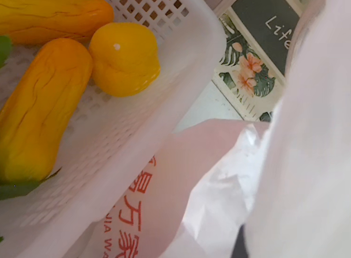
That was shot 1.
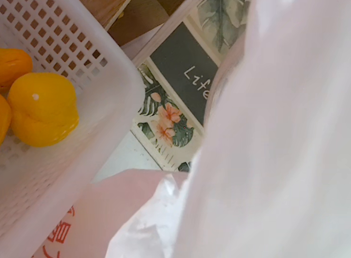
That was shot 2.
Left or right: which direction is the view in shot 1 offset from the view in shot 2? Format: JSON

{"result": "left"}

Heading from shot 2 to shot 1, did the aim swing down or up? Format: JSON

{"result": "down"}

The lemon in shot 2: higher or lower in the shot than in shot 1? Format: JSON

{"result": "lower"}

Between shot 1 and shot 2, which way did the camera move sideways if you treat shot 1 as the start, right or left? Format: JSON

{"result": "right"}

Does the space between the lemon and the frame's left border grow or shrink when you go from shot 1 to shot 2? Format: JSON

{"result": "shrink"}

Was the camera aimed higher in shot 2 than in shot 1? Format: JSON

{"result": "yes"}

